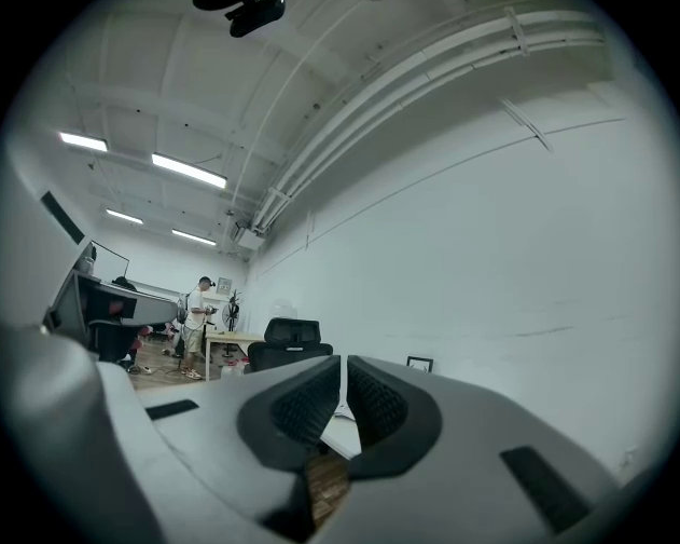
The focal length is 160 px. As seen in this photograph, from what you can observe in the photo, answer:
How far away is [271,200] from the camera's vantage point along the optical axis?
2305mm

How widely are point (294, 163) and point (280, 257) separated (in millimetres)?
1850

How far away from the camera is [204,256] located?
16.075 ft

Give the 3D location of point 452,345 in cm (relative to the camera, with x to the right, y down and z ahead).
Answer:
(57.8, 38.2, 69.9)

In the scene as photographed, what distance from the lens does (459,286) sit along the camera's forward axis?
752 millimetres

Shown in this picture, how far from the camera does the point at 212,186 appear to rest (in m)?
2.823

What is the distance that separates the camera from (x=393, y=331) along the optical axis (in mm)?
984

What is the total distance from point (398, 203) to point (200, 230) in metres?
5.842

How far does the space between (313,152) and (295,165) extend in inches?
10.35

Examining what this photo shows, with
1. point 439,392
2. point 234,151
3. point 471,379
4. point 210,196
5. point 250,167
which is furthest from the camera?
point 210,196

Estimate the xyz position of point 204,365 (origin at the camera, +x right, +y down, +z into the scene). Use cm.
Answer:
(-283.3, 193.8, 253.4)

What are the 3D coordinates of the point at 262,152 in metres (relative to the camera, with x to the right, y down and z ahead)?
(-1.381, -2.115, 2.357)

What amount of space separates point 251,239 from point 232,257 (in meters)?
2.622

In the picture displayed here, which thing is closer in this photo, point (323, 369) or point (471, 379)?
point (323, 369)

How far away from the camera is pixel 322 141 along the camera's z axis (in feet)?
4.739

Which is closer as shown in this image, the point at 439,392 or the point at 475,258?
the point at 439,392

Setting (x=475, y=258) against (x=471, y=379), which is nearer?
(x=471, y=379)

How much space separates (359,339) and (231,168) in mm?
3695

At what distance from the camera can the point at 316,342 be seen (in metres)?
0.986

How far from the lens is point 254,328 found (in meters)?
3.582

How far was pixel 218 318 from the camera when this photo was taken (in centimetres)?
484.9

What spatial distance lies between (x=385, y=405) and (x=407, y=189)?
56.08 inches

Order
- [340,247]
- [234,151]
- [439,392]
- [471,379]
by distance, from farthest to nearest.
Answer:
[234,151]
[340,247]
[471,379]
[439,392]
